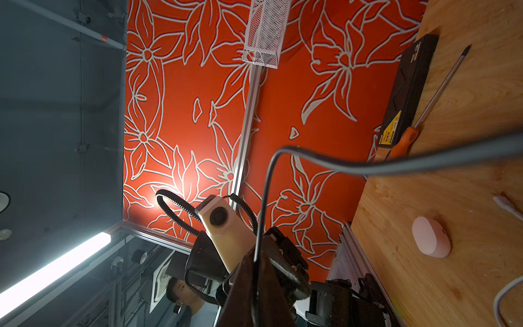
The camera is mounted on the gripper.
the black box at (414, 63)_width: 0.077 metres
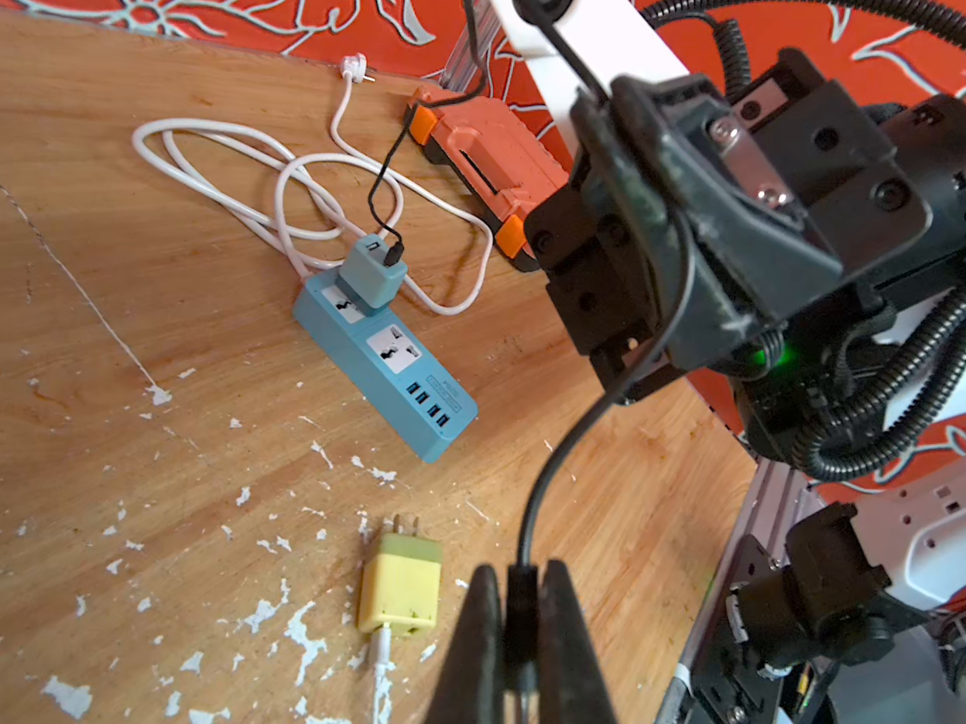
the blue power strip at (372, 346)_width: 0.055 metres
